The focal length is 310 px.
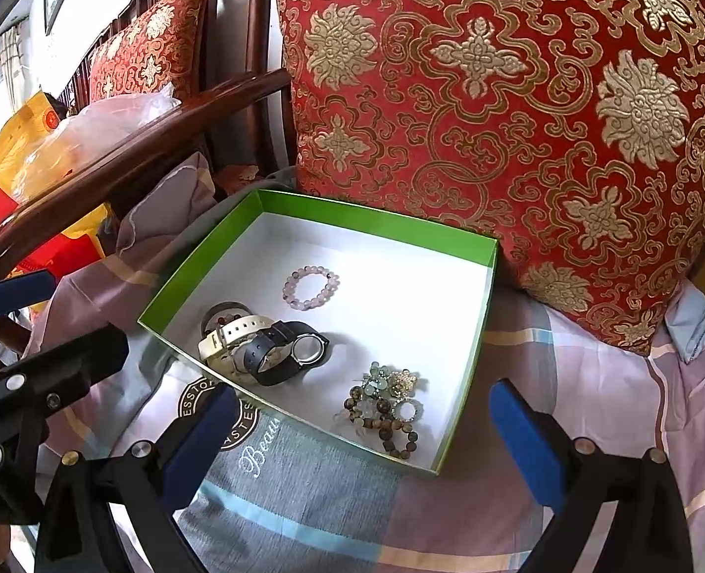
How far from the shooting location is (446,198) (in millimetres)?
239

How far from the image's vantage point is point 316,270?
1.114 feet

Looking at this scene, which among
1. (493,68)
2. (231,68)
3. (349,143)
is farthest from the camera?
(231,68)

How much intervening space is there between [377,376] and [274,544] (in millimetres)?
172

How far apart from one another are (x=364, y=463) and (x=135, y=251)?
290 millimetres

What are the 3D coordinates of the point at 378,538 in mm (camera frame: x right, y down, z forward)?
(17, 187, 169)

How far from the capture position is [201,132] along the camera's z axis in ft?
0.931

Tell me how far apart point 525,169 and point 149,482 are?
0.256 metres

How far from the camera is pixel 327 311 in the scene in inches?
12.12

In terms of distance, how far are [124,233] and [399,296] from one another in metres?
0.290

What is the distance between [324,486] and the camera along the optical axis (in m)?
0.202

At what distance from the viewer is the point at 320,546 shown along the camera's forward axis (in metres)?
0.166

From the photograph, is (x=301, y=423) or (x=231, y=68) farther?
(x=231, y=68)

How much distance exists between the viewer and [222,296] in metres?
0.326

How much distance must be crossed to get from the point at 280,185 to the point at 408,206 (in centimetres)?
19.6

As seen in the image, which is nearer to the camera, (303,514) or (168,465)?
(168,465)

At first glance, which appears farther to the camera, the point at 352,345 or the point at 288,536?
the point at 352,345

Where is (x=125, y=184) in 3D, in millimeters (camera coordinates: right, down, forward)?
(-223, -101, 225)

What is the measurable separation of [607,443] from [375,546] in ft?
0.722

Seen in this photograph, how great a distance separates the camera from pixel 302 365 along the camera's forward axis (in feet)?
0.877

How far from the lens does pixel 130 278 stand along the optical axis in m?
0.243

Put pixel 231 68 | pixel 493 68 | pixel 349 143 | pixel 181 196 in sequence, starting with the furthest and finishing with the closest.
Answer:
1. pixel 231 68
2. pixel 181 196
3. pixel 349 143
4. pixel 493 68

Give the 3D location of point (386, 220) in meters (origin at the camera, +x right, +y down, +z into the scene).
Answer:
(0.033, -0.066, 0.295)
